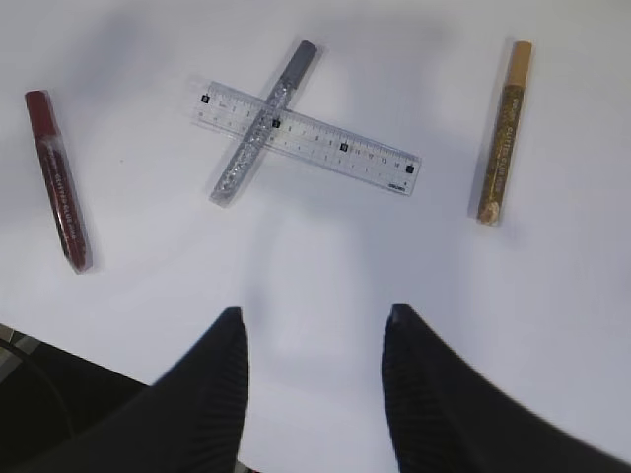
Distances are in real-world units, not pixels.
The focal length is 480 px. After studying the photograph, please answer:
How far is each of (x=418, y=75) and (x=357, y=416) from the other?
24.7 centimetres

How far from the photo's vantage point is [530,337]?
342mm

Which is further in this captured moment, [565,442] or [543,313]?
[543,313]

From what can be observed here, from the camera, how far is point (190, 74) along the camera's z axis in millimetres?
352

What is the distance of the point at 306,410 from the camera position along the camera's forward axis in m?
0.341

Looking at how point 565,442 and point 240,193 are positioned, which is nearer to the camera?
point 565,442

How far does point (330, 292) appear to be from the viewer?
1.130ft

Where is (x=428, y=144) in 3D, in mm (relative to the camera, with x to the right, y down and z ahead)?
(80, -54, 350)

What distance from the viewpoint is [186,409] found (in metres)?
0.075

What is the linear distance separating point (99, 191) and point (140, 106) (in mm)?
68

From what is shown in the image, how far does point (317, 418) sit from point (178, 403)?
287mm

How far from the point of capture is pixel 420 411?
8.6 centimetres

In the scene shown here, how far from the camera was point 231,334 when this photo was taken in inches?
3.90

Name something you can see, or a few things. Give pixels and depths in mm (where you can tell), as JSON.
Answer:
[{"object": "silver glue pen", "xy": [263, 122], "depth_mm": 343}, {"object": "red glue pen", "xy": [58, 177], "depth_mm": 335}, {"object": "gold glue pen", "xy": [505, 129], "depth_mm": 338}, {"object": "clear ruler", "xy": [307, 136]}]

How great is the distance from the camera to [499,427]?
0.226 ft

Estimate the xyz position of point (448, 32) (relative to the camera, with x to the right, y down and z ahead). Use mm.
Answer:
(95, -135, 353)

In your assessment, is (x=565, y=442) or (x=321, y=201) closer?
(x=565, y=442)

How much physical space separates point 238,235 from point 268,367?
96 millimetres
